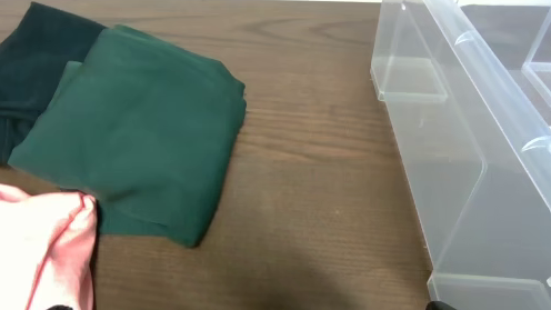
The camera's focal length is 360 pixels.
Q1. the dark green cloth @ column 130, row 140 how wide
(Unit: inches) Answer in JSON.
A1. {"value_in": 4.9}

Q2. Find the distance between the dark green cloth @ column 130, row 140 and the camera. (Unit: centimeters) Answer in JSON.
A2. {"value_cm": 23.8}

